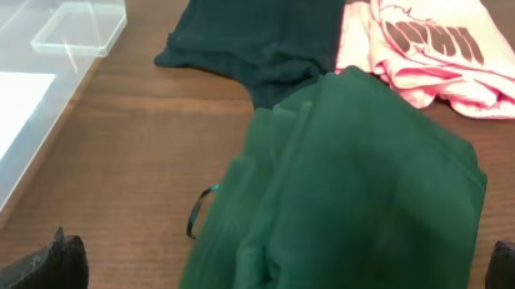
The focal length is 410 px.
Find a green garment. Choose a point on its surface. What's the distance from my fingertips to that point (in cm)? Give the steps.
Where the fingertips would meet: pixel (285, 272), depth ≈ 9.5 cm
Green garment: pixel (328, 268), depth ≈ 17.0 cm
Ahead = object depth − fingertip depth = 17.0 − 9.5 = 7.5 cm
Right of the fingertips ≈ 1.8 cm
Down from the fingertips ≈ 2.6 cm
Total distance = √(ahead² + right² + down²) = √(7.5² + 1.8² + 2.6²) = 8.1 cm
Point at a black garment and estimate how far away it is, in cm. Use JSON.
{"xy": [255, 33], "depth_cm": 36.5}
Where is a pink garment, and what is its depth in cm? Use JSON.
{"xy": [421, 38], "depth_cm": 32.3}
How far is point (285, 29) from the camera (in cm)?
36.8
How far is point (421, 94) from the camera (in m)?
0.314
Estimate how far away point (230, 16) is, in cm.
37.6
